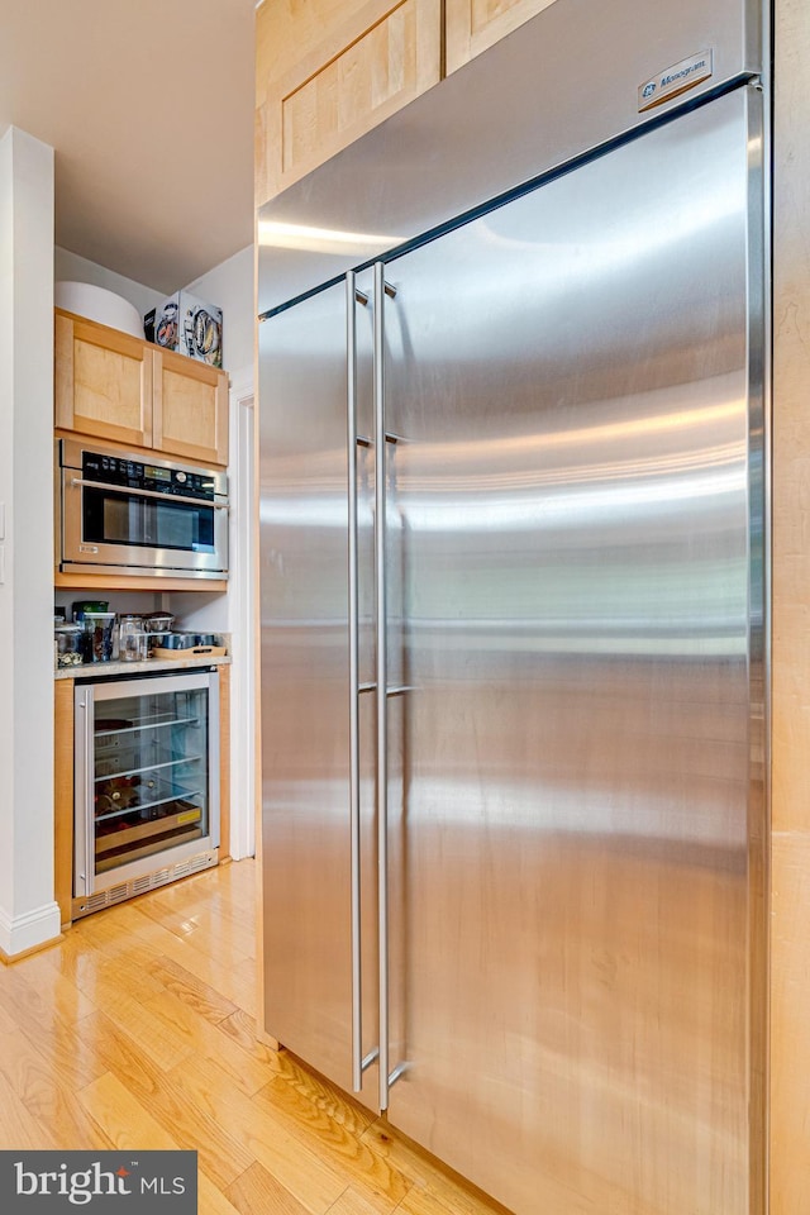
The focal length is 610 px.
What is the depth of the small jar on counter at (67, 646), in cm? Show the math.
Endpoints: (68, 623), (69, 667)
True size ≈ 17.4 cm
Size in pixels = √((69 - 68)² + (667 - 623)²) = 44 px
Distance = focal length × true size / size in pixels = 610 × 17.4 / 44 = 241.2 cm
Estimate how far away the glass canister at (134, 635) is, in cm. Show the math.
Endpoints: (132, 614), (132, 662)
True size ≈ 21.1 cm
Size in pixels = 662 - 614 = 48 px
Distance = focal length × true size / size in pixels = 610 × 21.1 / 48 = 268.1 cm
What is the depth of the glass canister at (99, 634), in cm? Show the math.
Endpoints: (97, 612), (97, 663)
True size ≈ 21.9 cm
Size in pixels = 663 - 612 = 51 px
Distance = focal length × true size / size in pixels = 610 × 21.9 / 51 = 261.9 cm
